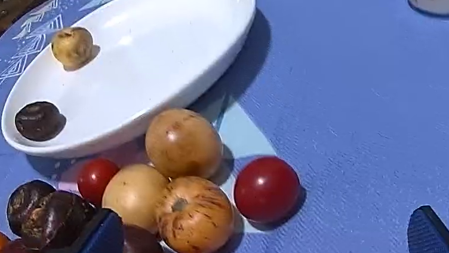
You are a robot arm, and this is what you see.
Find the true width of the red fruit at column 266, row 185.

To grasp the red fruit at column 266, row 185, the gripper must open about 3.2 cm.

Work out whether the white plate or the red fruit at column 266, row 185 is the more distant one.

Of the white plate and the red fruit at column 266, row 185, the more remote from the camera is the white plate.

